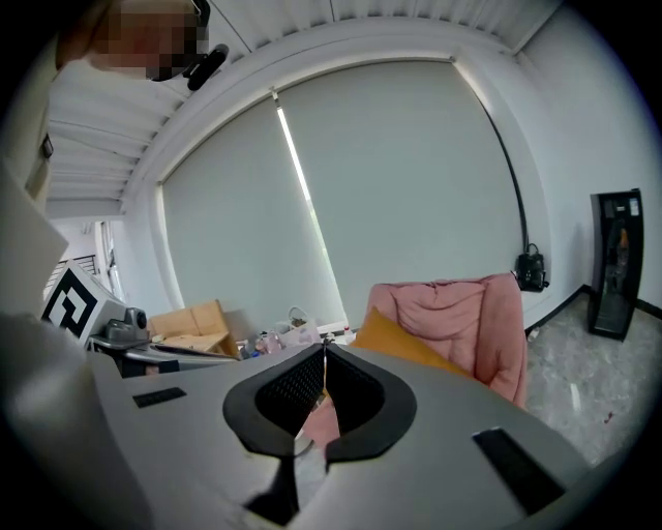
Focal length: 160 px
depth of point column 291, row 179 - 1060 millimeters.
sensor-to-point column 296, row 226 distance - 1114 millimeters.
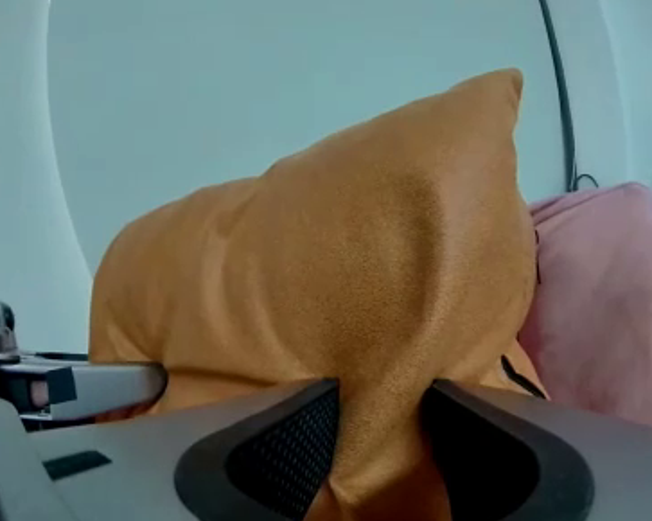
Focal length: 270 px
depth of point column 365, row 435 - 88 millimeters.
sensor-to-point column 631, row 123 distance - 576 millimeters.
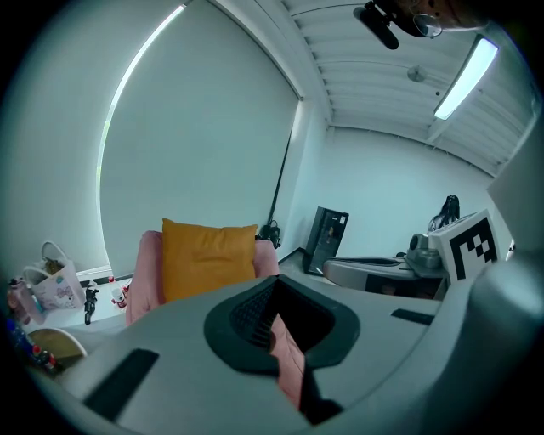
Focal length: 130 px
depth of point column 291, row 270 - 1924 millimeters.
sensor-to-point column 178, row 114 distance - 536 millimeters.
